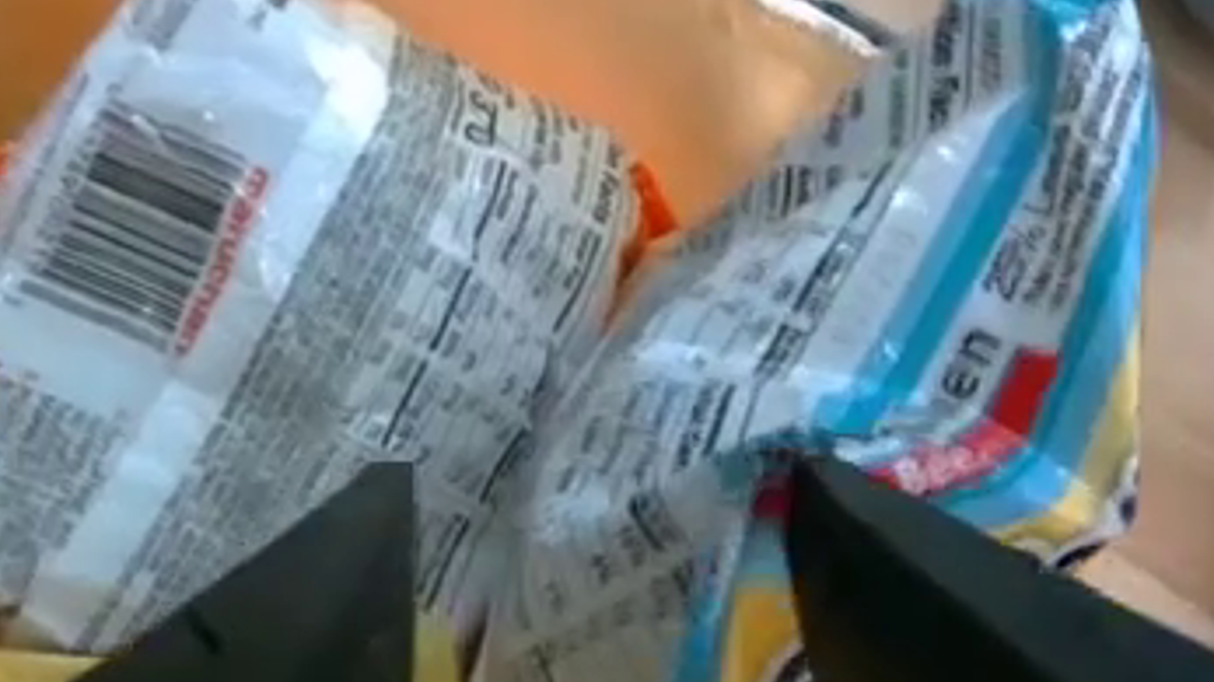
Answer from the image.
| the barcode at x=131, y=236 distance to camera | 16 cm |
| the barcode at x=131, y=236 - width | 2 cm |
